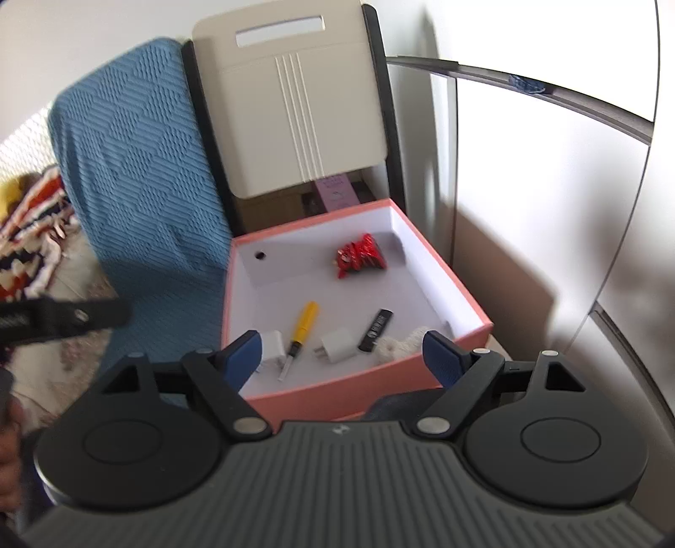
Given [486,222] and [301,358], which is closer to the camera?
[301,358]

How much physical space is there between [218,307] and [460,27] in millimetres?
699

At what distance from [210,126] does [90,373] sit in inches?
21.46

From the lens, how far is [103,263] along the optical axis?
56.6 cm

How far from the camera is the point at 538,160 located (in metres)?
0.348

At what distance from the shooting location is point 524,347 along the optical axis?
0.478 metres

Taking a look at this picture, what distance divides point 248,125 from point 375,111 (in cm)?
23.0

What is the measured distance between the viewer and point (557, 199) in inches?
13.19

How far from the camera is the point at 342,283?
1.919ft

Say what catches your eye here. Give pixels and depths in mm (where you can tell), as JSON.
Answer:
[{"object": "black USB stick", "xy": [376, 330]}, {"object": "pink box", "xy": [325, 401], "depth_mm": 306}, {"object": "yellow screwdriver", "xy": [302, 331], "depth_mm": 492}, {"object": "blue quilted cover", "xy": [139, 169], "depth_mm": 495}, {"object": "white plug adapter", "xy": [338, 345], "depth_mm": 445}]

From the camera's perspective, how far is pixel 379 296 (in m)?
0.546

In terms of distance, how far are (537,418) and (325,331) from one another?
18.23 inches

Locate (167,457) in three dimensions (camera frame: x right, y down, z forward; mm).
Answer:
(-32, 36, 42)

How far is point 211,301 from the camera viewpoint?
1.985 feet

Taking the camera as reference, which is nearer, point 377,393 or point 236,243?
point 377,393

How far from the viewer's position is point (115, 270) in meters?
0.584

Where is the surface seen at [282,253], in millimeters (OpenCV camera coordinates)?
(-116, -13, 591)

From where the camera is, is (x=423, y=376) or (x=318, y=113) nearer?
(x=423, y=376)
